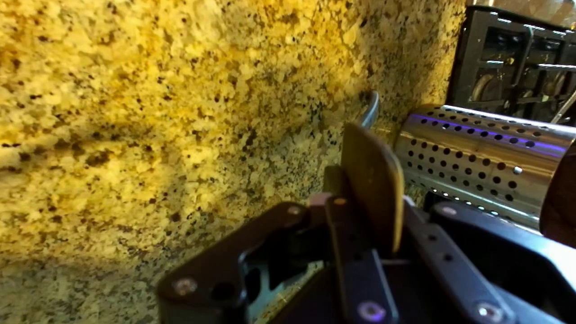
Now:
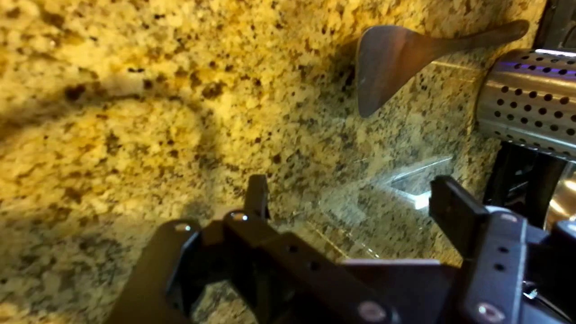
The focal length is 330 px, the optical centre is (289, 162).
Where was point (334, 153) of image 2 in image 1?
[241, 207]
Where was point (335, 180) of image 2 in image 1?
hidden
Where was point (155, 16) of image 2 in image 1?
[31, 96]
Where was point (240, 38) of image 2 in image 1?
[125, 110]
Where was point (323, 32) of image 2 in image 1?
[216, 100]
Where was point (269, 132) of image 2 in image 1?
[164, 192]
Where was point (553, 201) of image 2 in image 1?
hidden
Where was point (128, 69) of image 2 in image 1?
[2, 144]
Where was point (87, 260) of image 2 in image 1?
out of view
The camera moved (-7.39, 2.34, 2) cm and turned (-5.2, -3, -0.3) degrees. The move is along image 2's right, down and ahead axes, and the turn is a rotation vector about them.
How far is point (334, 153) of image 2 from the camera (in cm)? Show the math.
Match in image 1: (241, 207)
Lens distortion: small
Without the rotation = (241, 207) rotated by (5.2, 3, 0.3) degrees = (259, 176)
Parallax in x = 259 - 334 = -75 px
Pixels from centre = 259 - 289 = -30 px
Depth = (focal length * move right - pixels from centre * move ahead) / parallax = (330 * (-7.39) - (-30) * 2) / (-75) = (-2438.7 - (-60)) / (-75) = -2378.7 / (-75) = 31.7 cm
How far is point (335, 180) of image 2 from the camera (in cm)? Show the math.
Match in image 1: hidden, so can't triangulate
Estimated depth ≈ 32.8 cm
